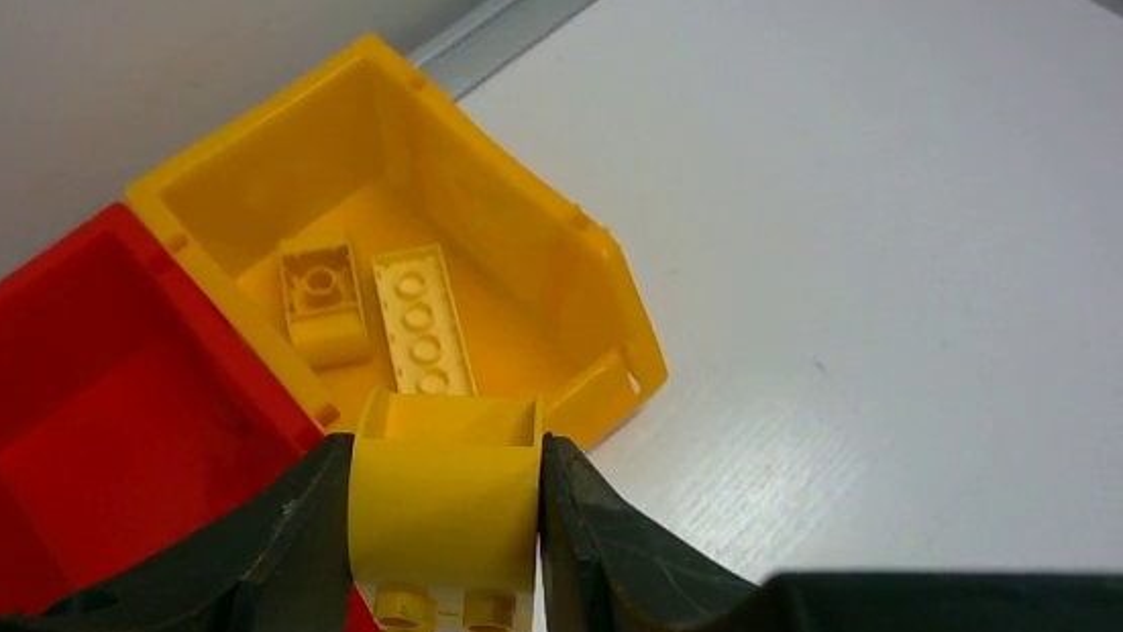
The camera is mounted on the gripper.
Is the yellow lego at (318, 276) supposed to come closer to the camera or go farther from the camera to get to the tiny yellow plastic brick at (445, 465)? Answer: closer
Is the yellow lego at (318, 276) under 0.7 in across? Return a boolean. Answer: false
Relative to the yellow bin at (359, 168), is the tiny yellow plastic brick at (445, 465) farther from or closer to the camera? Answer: closer
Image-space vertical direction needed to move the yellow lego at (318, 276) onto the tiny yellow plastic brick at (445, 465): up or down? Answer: down
